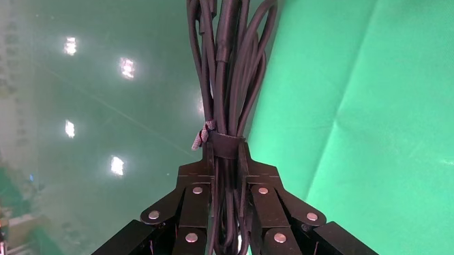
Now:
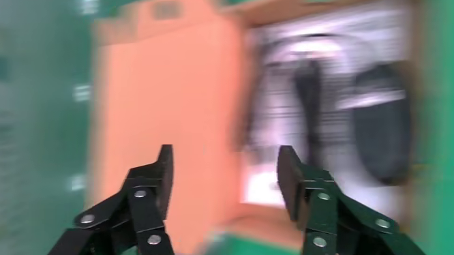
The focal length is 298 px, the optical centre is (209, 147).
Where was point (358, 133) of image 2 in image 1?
out of view
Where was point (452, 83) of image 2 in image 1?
out of view
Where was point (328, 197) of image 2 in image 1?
on the gripper
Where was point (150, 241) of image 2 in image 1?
on the gripper
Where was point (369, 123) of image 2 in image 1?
out of view
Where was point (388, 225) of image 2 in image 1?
on the gripper
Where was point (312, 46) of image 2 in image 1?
out of view
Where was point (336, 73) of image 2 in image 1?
out of view
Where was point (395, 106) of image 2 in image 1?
out of view
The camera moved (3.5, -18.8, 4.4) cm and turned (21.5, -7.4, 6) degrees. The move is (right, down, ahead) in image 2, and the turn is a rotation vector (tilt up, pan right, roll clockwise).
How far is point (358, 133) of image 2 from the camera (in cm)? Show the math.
Same point in image 1: out of view, so can't triangulate
Estimated depth ≈ 31.2 cm
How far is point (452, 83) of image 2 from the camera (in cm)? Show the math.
Same point in image 1: out of view, so can't triangulate
Estimated depth ≈ 25.8 cm
